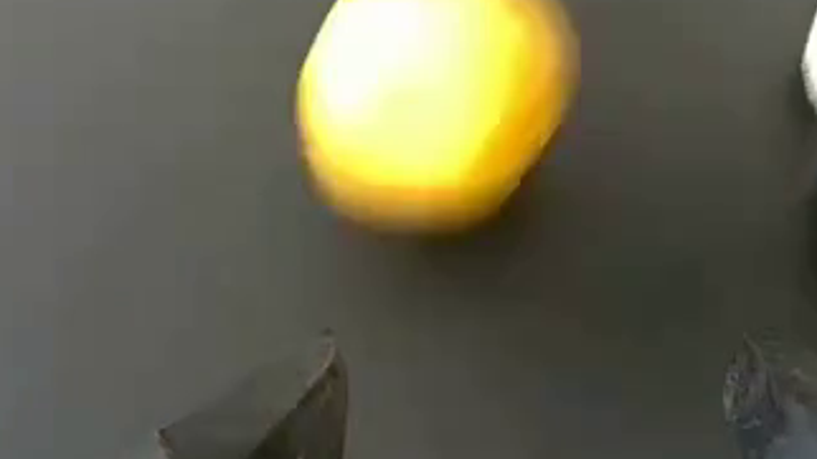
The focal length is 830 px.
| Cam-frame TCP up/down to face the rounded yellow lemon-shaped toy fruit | Up. |
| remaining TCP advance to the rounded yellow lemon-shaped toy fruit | 0.06 m. |
